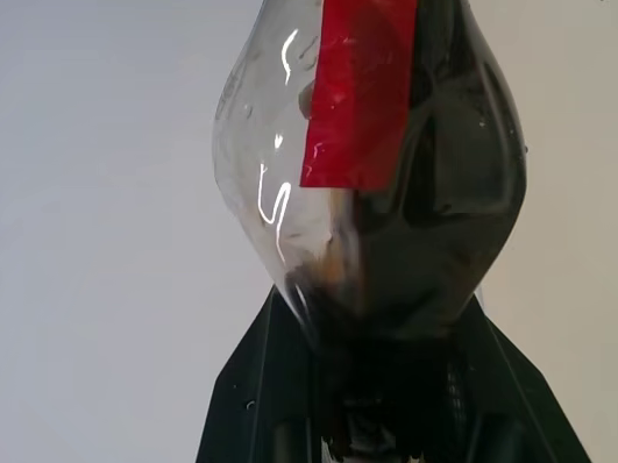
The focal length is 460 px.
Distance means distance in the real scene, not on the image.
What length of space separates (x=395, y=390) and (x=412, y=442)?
0.011m

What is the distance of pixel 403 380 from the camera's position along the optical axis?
0.070 meters

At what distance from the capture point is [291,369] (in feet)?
0.216

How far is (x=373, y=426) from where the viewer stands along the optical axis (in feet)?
0.237

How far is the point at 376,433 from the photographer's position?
73 millimetres

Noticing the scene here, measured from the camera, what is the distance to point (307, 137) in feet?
0.205

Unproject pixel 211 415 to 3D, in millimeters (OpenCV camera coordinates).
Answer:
(-13, 25, 61)

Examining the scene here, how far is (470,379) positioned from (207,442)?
3.7 centimetres

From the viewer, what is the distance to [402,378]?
70mm

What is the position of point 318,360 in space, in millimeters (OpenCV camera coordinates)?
(1, 19, 69)

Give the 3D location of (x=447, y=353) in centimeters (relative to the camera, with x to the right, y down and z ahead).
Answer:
(2.1, 1.9, 7.0)

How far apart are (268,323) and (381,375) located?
0.76 inches

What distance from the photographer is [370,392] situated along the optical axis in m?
0.070

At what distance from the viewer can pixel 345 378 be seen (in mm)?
70

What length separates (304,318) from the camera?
6.8cm
